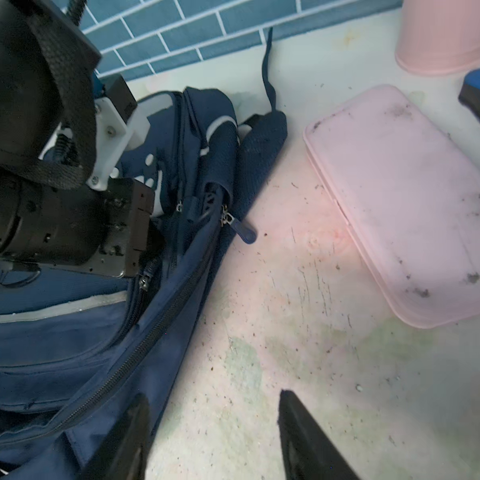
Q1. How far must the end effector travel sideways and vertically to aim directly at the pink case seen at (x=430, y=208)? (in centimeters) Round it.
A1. right: 16 cm, then up: 3 cm

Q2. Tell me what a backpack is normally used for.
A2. It is used for carrying belongings on a person's back.

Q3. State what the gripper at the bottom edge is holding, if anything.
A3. Nothing

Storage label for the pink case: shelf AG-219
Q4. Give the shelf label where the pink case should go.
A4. The pink case should go on shelf AG-219.

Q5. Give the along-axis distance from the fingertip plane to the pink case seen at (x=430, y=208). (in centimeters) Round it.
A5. 12 cm

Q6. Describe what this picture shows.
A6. A robot's wrist camera looks down at a stained pale surface with a navy blue backpack on the left, a flat pink case on the right, and a blue tiled wall behind.

